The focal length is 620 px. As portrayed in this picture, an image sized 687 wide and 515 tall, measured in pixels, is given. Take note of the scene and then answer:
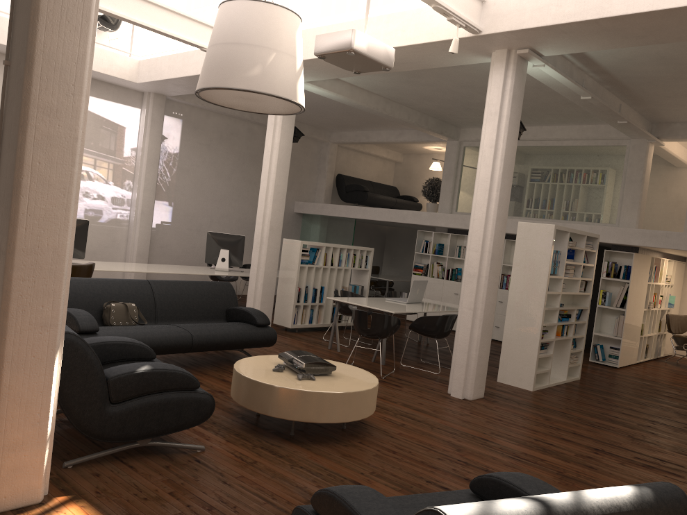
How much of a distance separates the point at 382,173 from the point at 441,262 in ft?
22.1

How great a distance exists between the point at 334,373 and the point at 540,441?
8.53 feet

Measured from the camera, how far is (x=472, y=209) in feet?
29.3

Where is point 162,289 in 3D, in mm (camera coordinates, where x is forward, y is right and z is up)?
(9138, -2695, -480)

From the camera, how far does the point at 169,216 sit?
16.1 m

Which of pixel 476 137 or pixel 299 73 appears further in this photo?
pixel 476 137

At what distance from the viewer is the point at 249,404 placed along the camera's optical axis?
6265 mm

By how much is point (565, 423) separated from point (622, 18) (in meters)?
5.09

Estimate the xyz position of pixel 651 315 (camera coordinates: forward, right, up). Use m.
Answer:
(14.61, 7.27, -1.37)

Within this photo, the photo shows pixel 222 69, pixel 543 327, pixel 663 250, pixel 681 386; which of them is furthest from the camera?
pixel 663 250

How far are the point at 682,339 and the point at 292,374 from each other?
11.5m

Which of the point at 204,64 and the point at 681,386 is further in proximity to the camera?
the point at 681,386

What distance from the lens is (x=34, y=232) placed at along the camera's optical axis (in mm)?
4083

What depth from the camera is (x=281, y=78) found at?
7245mm

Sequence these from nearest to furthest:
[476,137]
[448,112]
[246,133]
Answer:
[448,112]
[476,137]
[246,133]

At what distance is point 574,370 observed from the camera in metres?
11.5

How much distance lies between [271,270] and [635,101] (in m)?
7.69

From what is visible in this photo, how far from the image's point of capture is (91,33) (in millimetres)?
4240

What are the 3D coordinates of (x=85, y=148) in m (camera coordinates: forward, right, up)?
(14.21, -5.98, 2.53)

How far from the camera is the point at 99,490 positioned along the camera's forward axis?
15.2ft

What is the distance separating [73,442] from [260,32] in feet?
15.8

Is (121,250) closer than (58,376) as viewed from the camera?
No

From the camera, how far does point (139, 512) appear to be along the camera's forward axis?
4377 millimetres
